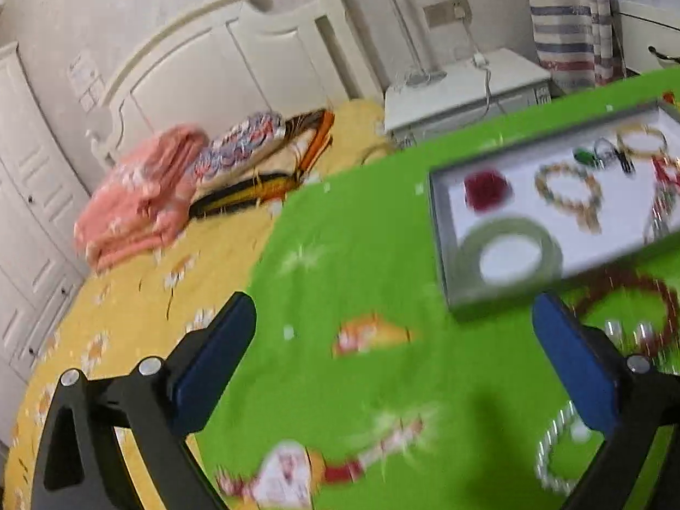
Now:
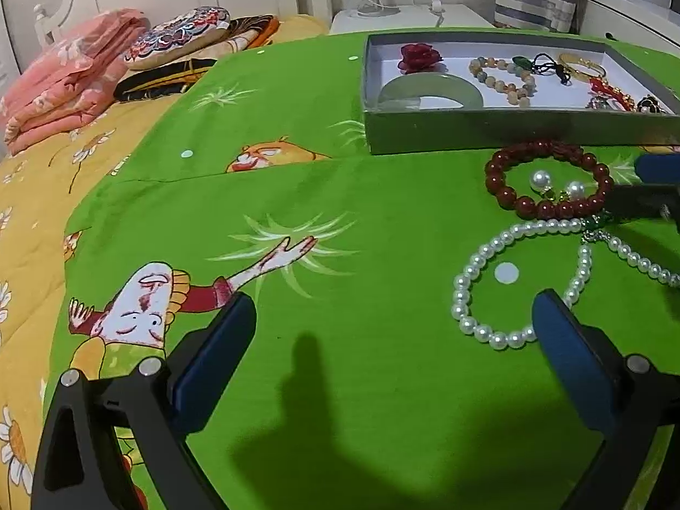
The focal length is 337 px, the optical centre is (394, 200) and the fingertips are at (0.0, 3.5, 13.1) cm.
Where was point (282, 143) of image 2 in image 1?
[375, 317]
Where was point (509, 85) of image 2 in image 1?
[575, 203]
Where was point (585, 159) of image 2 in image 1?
[653, 283]
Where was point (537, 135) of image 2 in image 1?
[606, 272]
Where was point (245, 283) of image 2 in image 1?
[373, 462]
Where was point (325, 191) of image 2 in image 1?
[423, 374]
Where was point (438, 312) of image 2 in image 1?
[524, 473]
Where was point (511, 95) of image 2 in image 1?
[579, 217]
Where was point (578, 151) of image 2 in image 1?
[647, 277]
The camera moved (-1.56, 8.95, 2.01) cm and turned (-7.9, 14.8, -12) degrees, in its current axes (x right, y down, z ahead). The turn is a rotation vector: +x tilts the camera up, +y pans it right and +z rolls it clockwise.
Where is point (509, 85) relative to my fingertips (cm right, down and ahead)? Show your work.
Same point in image 1: (575, 203)
Lens distortion: too large to triangulate
Estimated depth ≈ 26.7 cm
Right of the camera ≈ 9.9 cm
Down from the camera ≈ -9.9 cm
From the fingertips = (right, down, depth) - fingertips = (9.9, -9.9, 26.7) - (0.0, 3.5, 13.1) = (9.9, -13.4, 13.6) cm
Between the fingers? no
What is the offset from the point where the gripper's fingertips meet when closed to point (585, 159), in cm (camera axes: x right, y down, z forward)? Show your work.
Same point in image 1: (653, 283)
Lens distortion: too large to triangulate
Estimated depth ≈ 19.9 cm
Right of the camera ≈ 12.8 cm
Down from the camera ≈ -2.8 cm
From the fingertips = (right, down, depth) - fingertips = (12.8, -2.8, 19.9) - (0.0, 3.5, 13.1) = (12.8, -6.3, 6.8) cm
Between the fingers? no
